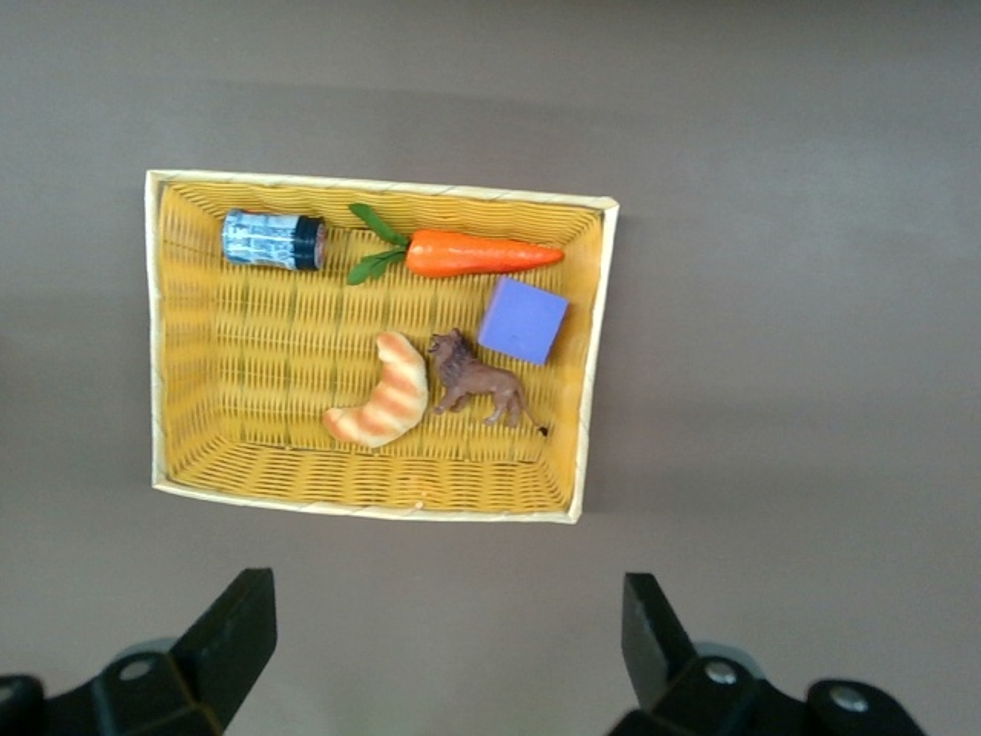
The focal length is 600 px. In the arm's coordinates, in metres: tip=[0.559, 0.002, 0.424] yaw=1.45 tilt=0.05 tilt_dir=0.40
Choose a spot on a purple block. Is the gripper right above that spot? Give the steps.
Purple block: at (523, 318)
Where the gripper would land: (468, 369)
Error right in the picture ≈ 0.048 m
Error up in the picture ≈ 0.049 m
Picture right, in the arm's axes = (cos(yaw), sin(yaw)) = (cos(1.45), sin(1.45)) = (0.121, 0.993)
Picture up, in the arm's axes = (-sin(yaw), cos(yaw)) = (-0.993, 0.121)
Move = error right × picture right + error up × picture up = 0.048 × (0.121, 0.993) + 0.049 × (-0.993, 0.121) = (-0.043, 0.054) m
New position = tip + move = (0.559, 0.002) + (-0.043, 0.054) = (0.516, 0.056) m
Distance to move = √((-0.043)² + 0.054²) = 0.069 m
Lined up (within 0.02 m)? 0.069 ≥ 0.02, so no
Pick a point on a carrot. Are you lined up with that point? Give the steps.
Carrot: at (437, 253)
Where the gripper would land: (468, 369)
Error right in the picture ≈ -0.026 m
Error up in the picture ≈ 0.106 m
Picture right, in the arm's axes = (cos(yaw), sin(yaw)) = (cos(1.45), sin(1.45)) = (0.121, 0.993)
Picture up, in the arm's axes = (-sin(yaw), cos(yaw)) = (-0.993, 0.121)
Move = error right × picture right + error up × picture up = -0.026 × (0.121, 0.993) + 0.106 × (-0.993, 0.121) = (-0.108, -0.013) m
New position = tip + move = (0.559, 0.002) + (-0.108, -0.013) = (0.451, -0.011) m
Distance to move = √((-0.108)² + (-0.013)²) = 0.109 m
Lined up (within 0.02 m)? 0.109 ≥ 0.02, so no
